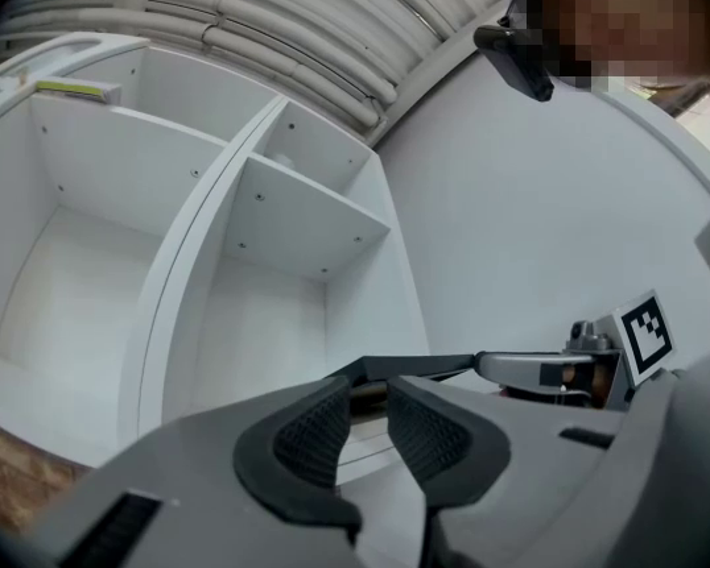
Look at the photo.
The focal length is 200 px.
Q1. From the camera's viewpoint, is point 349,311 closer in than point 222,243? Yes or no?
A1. No

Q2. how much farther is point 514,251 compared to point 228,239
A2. 11.5 centimetres

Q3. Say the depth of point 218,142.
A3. 19.5 centimetres

